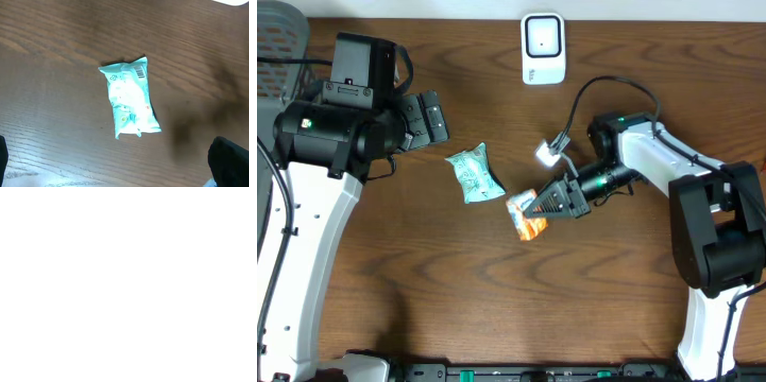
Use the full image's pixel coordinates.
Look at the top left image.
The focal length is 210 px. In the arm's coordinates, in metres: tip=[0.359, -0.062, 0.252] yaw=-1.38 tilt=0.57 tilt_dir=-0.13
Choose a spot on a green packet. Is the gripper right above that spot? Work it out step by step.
Green packet: pixel (130, 98)
Going straight down, the gripper lands at: (74, 106)
Offset right in the picture ≈ 0.085 m
Offset up in the picture ≈ 0.013 m
Picture right, in the arm's axes = (cos(yaw), sin(yaw)) = (cos(-1.38), sin(-1.38)) = (0.190, -0.982)
Picture up, in the arm's axes = (-sin(yaw), cos(yaw)) = (0.982, 0.190)
Move = offset right · picture right + offset up · picture up = 0.085 · (0.190, -0.982) + 0.013 · (0.982, 0.190) = (0.029, -0.081) m
Target = tip + move = (0.359, -0.062) + (0.029, -0.081) = (0.388, -0.143) m
Distance to move = √(0.029² + (-0.081)²) = 0.086 m
Lined up (within 0.02 m)? 0.086 ≥ 0.02, so no
